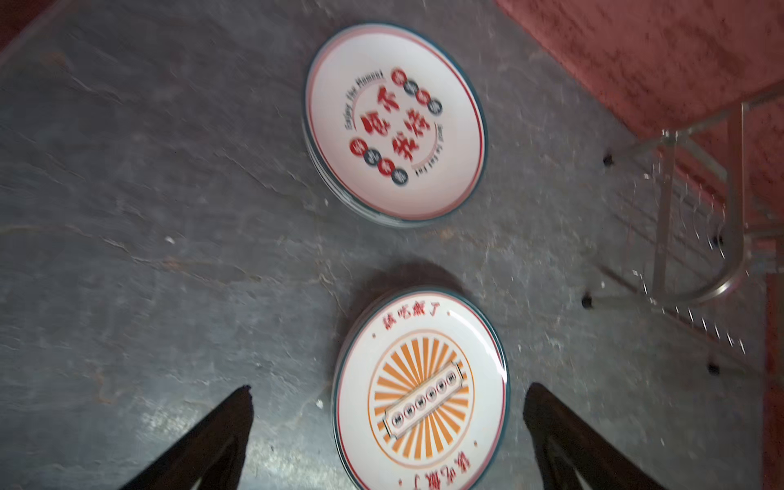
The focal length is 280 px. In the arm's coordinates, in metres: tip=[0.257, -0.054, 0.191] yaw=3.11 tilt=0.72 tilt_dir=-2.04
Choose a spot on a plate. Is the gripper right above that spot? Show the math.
Plate: at (420, 395)
Spot straight below the gripper: (322, 331)
Offset right in the image ~ 0.097 m
Offset up in the image ~ -0.060 m
Image right, in the arm's axes = (cos(yaw), sin(yaw)) = (cos(3.11), sin(3.11)) = (-1.000, 0.032)
Image up, in the arm's axes = (-sin(yaw), cos(yaw)) = (-0.032, -1.000)
Move = offset right * image right + offset up * image up = 0.097 * (-1.000, 0.032) + (-0.060) * (-0.032, -1.000) = (-0.095, 0.063) m
New position = tip + move = (0.257, -0.054) + (-0.095, 0.063) = (0.162, 0.009) m
Distance to move = sqrt((-0.095)**2 + 0.063**2) = 0.114 m
Lined up (within 0.02 m)? 0.114 >= 0.02, so no
